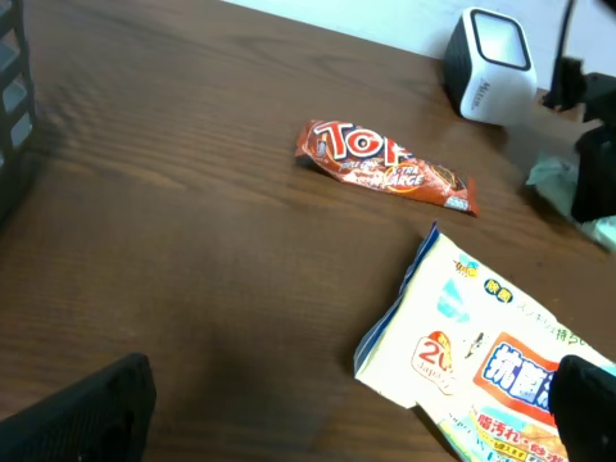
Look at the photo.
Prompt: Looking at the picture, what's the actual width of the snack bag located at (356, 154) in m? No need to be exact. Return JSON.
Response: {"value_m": 0.04}

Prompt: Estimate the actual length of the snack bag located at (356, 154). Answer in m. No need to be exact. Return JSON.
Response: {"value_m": 0.16}

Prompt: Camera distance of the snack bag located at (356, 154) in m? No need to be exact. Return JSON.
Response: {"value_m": 0.34}

